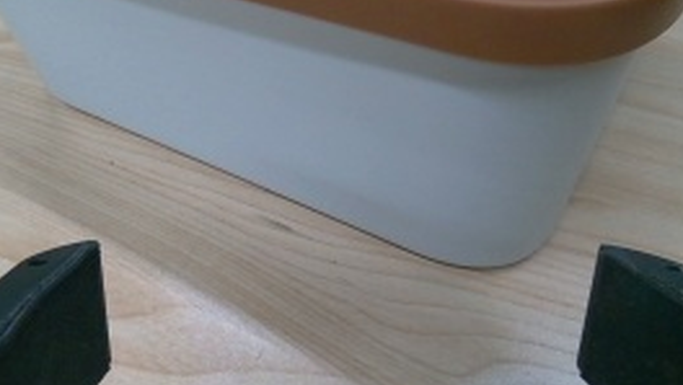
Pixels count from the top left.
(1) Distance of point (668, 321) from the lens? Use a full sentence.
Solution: Judging by eye, point (668, 321) is 0.080 m from the camera.
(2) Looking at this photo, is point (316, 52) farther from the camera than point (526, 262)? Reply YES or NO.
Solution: NO
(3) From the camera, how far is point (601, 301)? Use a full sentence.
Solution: Point (601, 301) lies at roughly 0.094 m from the camera.
